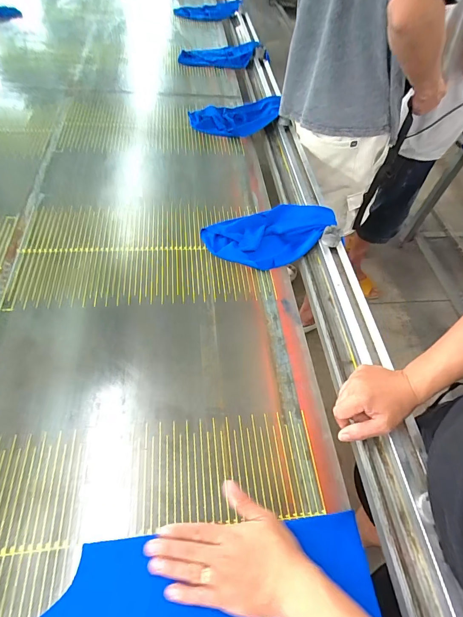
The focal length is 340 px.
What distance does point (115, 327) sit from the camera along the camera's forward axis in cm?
58.4

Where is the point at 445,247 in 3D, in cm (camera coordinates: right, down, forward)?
(119.4, -33.8, 186.8)

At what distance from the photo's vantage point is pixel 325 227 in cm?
70.1

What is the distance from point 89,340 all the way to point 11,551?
11.48 inches

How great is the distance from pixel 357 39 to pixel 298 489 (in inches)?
34.47

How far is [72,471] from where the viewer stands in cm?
45.9

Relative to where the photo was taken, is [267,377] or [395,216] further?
[395,216]

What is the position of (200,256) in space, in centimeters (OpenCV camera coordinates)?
(-6.5, -10.9, 70.2)

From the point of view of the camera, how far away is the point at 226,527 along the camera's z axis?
41.2 cm

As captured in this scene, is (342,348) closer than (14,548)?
No

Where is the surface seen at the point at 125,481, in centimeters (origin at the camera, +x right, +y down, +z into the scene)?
(-14.4, 23.6, 45.6)

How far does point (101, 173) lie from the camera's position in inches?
33.92

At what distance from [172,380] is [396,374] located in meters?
0.341

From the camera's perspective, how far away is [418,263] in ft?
6.040

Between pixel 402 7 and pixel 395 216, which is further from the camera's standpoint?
pixel 395 216

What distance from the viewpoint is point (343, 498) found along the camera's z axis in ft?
1.526

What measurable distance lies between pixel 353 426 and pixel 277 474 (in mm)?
130

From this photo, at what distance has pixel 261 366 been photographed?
0.566 meters

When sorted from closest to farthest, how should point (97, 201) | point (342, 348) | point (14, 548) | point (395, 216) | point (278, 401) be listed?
point (14, 548) → point (278, 401) → point (342, 348) → point (97, 201) → point (395, 216)

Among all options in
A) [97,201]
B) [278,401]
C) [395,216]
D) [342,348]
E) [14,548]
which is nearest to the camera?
[14,548]

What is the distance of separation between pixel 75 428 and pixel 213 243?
424 millimetres

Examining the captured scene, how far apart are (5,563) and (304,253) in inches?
26.45

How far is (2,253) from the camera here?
663 mm
